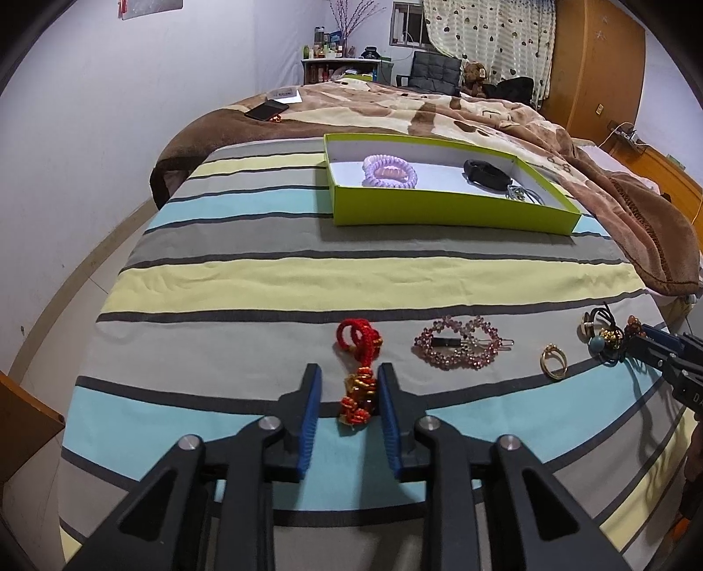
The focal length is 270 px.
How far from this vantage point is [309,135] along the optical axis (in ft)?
1.714

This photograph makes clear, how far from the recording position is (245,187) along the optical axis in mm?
243

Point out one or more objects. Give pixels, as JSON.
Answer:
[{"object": "black band", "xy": [486, 176]}]

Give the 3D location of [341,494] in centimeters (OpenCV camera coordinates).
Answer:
(-0.3, 8.0, 9.1)

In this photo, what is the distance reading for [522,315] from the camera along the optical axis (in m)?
0.154

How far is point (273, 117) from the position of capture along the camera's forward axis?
64.2cm

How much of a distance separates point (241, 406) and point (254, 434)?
4.9cm

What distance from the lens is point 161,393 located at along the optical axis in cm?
11.1

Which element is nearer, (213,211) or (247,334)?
(247,334)

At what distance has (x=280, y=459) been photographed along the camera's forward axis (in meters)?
0.066

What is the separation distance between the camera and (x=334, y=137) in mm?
272

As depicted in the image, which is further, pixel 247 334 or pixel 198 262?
pixel 198 262

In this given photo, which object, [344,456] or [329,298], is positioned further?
[329,298]

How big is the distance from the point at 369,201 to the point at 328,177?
0.049 meters

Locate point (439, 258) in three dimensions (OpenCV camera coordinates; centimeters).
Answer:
(6.5, -3.1, 18.3)

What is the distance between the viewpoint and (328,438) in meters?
0.107

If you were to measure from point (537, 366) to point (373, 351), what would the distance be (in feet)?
0.337

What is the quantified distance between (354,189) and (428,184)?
0.121m
